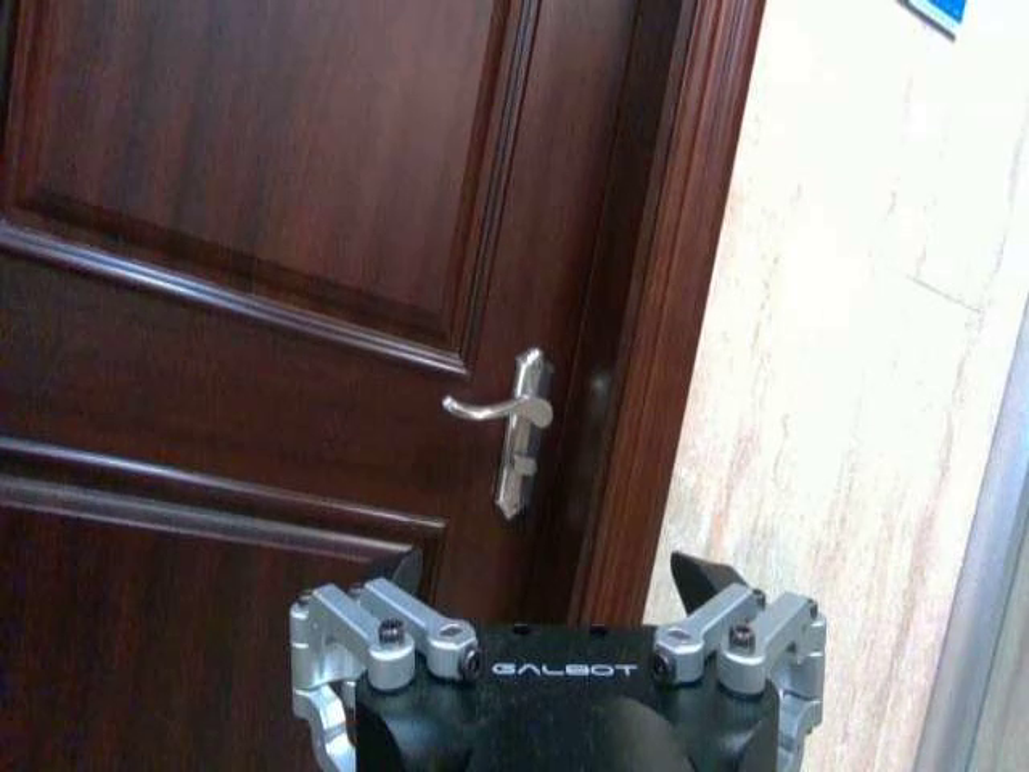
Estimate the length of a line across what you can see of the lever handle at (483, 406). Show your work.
Physical span ≈ 11.7 cm
Endpoints: (442, 402), (551, 413)
Apparent span = √((551 - 442)² + (413 - 402)²) = 110 px
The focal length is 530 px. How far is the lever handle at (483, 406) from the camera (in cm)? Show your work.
Depth = focal length · physical span / apparent span = 530 · 11.7 / 110 = 56.4 cm
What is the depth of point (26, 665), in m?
0.482
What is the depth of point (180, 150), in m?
0.482
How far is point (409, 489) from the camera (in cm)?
56.4
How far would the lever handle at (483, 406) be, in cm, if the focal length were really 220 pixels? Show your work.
Depth = focal length · physical span / apparent span = 220 · 11.7 / 110 = 23.4 cm
